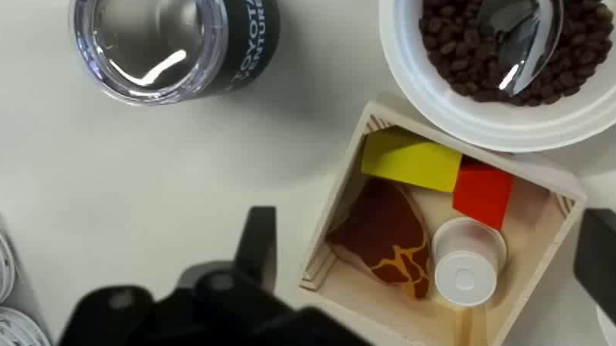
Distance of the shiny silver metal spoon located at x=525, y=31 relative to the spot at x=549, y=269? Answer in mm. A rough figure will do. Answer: roughly 170 millimetres
